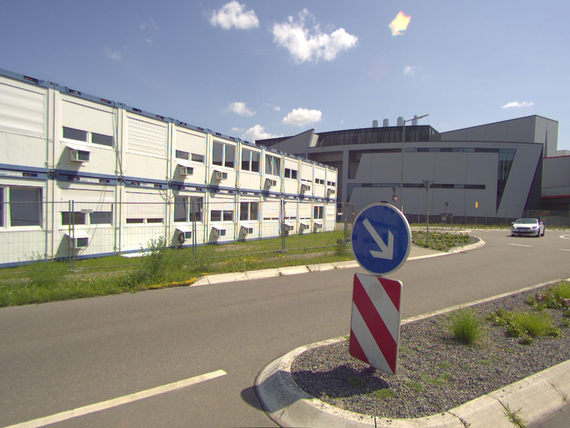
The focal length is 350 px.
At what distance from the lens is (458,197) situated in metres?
62.4

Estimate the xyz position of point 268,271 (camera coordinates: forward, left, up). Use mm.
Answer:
(8736, 416, -1391)

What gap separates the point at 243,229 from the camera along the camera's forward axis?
19985 millimetres

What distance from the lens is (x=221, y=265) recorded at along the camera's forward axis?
341 inches

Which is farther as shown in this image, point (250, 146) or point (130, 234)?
point (250, 146)

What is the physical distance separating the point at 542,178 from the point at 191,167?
80289 millimetres

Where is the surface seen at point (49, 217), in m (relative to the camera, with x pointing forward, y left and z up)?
(11.08, 7.62, -0.09)

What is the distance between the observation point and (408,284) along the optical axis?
25.0 feet

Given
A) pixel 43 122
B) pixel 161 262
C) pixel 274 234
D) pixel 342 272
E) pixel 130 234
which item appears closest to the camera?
pixel 161 262

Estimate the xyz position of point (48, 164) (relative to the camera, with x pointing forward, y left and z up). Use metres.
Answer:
(11.01, 7.60, 1.52)

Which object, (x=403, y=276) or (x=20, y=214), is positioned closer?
(x=403, y=276)

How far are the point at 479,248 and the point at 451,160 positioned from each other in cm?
5218

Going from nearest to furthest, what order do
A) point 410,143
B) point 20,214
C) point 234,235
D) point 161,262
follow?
point 161,262 → point 20,214 → point 234,235 → point 410,143

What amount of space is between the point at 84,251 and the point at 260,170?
459 inches

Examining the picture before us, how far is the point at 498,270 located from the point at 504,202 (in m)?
61.6

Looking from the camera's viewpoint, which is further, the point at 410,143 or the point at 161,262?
the point at 410,143

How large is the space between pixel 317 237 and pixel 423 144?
157 ft

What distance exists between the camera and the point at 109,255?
12.2 metres

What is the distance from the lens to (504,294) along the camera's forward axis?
251 inches

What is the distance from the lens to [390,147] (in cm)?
6634

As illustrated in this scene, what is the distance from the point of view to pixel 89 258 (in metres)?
11.6

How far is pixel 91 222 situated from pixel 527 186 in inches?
2777

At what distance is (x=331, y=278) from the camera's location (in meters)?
8.06
